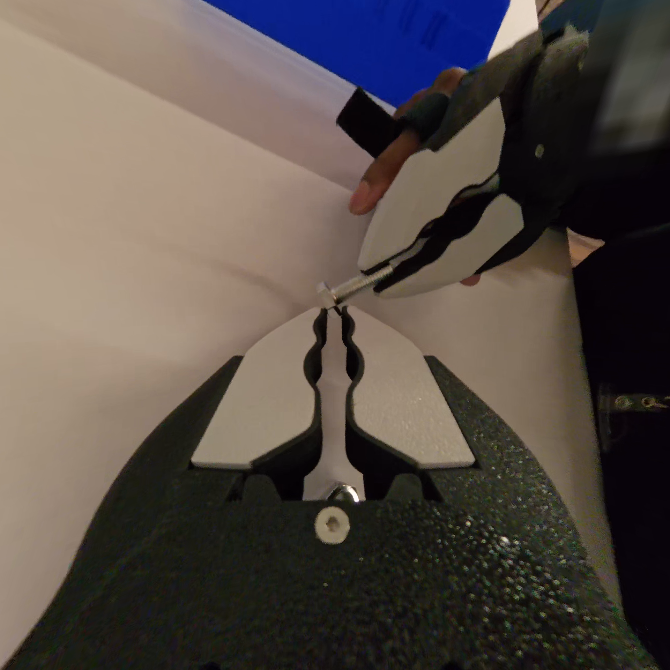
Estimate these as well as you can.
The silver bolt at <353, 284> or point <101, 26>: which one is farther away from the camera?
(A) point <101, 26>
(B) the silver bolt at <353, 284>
(A)
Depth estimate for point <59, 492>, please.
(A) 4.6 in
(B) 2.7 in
(A)
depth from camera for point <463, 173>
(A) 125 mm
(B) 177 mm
(A)
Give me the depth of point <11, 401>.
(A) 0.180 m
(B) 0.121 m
(B)
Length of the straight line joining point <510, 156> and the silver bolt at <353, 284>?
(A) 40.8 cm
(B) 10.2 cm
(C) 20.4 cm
(B)
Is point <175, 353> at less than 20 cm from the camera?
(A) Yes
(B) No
(A)
